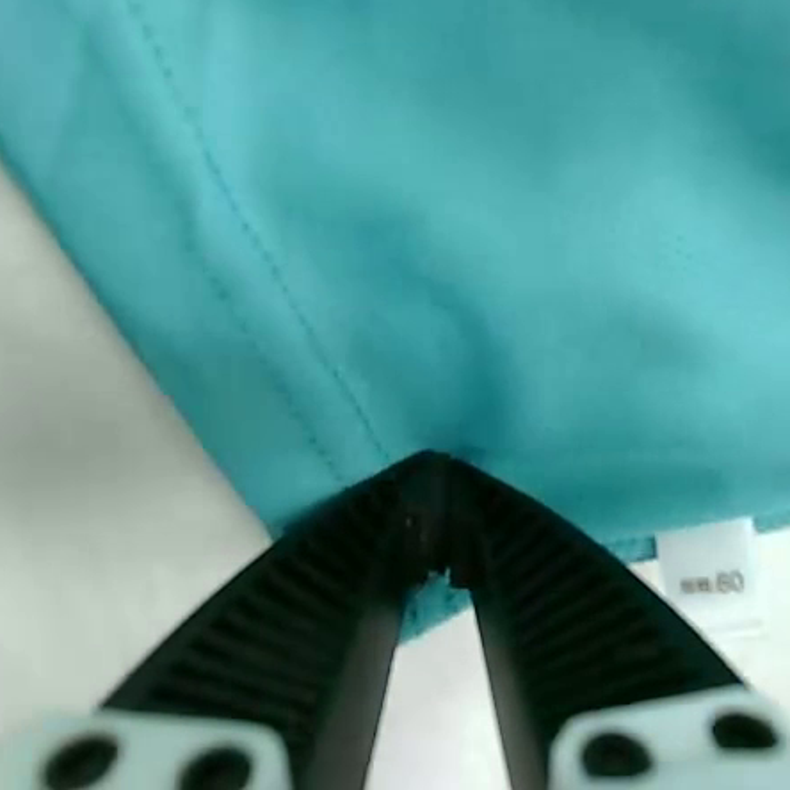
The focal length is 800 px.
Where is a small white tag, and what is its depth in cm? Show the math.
Location: (707, 563)
Edges: (663, 583), (755, 575)
Size in pixels = sqrt((755 - 663)^2 + (583 - 575)^2) = 92 px
Real size: about 1.4 cm
Depth = focal length * real size / size in pixels = 800 * 1.4 / 92 = 12.2 cm
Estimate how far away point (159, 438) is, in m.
0.114
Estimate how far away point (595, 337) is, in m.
0.117
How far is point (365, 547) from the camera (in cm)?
10.7
